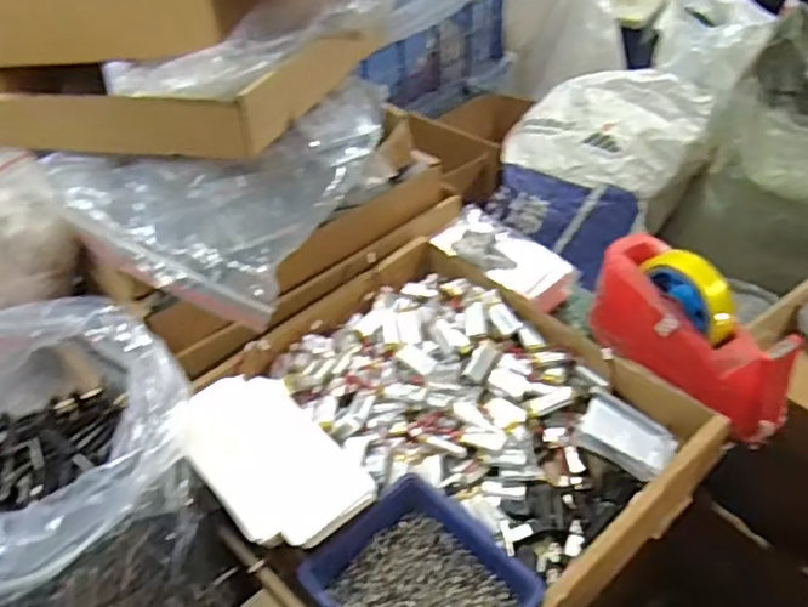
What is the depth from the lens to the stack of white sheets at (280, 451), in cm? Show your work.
Edges: (213, 383), (330, 535)
Actual size parallel to the image plane ≈ 15.4 cm
Apparent size = sqrt((330 - 213)^2 + (535 - 383)^2) = 192 px
Focal length ≈ 730 px
Depth = focal length * actual size / apparent size = 730 * 15.4 / 192 = 58.6 cm
